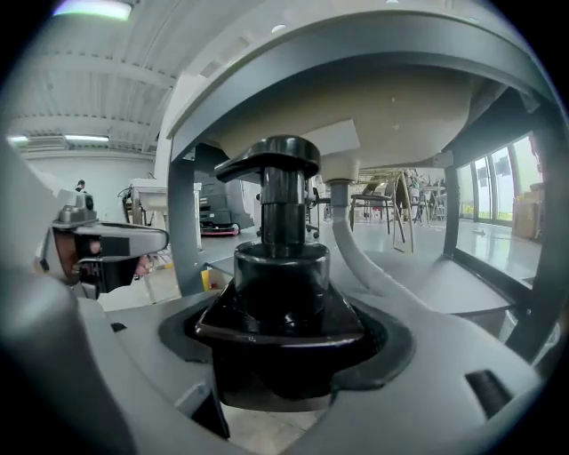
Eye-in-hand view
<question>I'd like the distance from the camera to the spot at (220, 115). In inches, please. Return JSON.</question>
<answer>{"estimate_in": 5.4}</answer>
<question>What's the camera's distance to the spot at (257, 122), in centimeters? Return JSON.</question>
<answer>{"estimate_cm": 16.4}</answer>
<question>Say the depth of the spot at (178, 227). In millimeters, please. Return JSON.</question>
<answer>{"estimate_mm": 262}</answer>
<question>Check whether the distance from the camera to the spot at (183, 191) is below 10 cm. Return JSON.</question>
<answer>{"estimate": false}</answer>
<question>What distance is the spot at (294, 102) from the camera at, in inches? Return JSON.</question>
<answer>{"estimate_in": 5.1}</answer>
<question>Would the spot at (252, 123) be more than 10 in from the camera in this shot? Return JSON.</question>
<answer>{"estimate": false}</answer>
